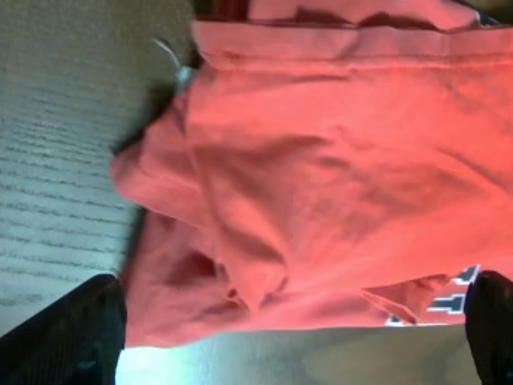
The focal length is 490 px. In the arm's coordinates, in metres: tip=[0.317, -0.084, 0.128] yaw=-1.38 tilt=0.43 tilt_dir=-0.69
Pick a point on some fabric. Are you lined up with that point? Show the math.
Fabric: pixel (391, 147)
Where the gripper would land: (198, 153)
Gap right in the image ≈ 0.092 m
Gap up in the image ≈ -0.003 m
Image right, in the arm's axes = (cos(yaw), sin(yaw)) = (cos(-1.38), sin(-1.38)) = (0.190, -0.982)
Image up, in the arm's axes = (-sin(yaw), cos(yaw)) = (0.982, 0.190)
Move = gap right × image right + gap up × image up = 0.092 × (0.190, -0.982) + (-0.003) × (0.982, 0.190) = (0.015, -0.091) m
Goal = tip + move = (0.317, -0.084) + (0.015, -0.091) = (0.332, -0.175) m
Length of the move = √(0.015² + (-0.091)²) = 0.092 m
Lined up (within 0.02 m)? 0.092 ≥ 0.02, so no
